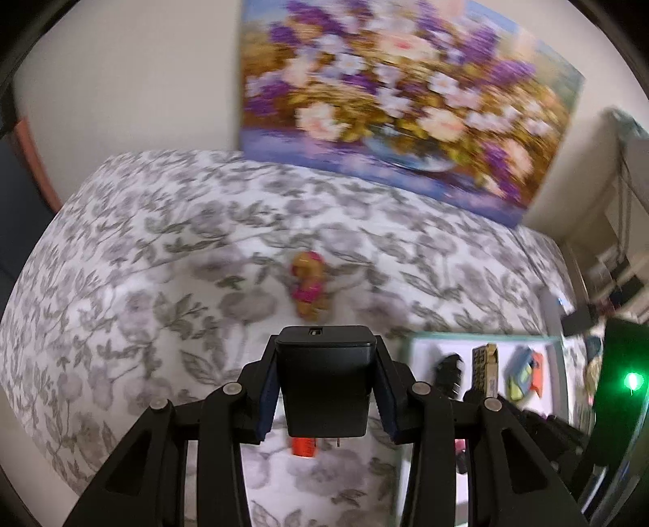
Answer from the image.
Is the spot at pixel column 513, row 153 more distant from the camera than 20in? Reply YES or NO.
NO

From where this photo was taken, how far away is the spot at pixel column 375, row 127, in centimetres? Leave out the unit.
35.4

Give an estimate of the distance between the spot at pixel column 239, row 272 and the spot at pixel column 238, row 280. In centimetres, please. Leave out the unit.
1.3

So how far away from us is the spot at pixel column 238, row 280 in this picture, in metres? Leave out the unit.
0.302

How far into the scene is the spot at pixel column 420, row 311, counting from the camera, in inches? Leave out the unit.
11.8

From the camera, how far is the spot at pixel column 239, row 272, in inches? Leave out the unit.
12.1

